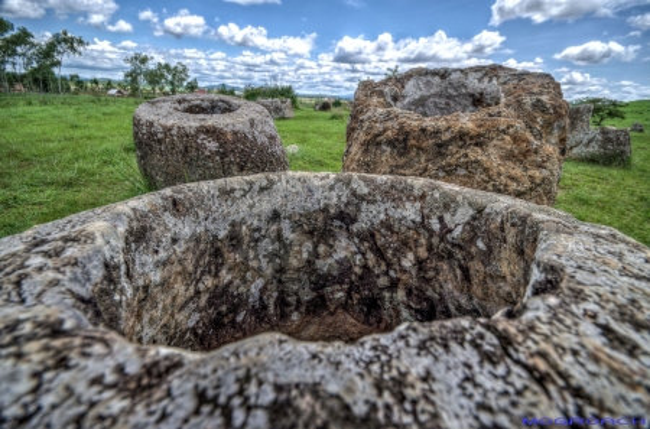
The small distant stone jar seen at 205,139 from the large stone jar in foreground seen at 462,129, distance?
239.6 centimeters
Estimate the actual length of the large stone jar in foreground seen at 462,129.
182.1 centimeters
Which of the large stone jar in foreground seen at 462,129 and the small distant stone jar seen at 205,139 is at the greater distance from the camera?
the small distant stone jar
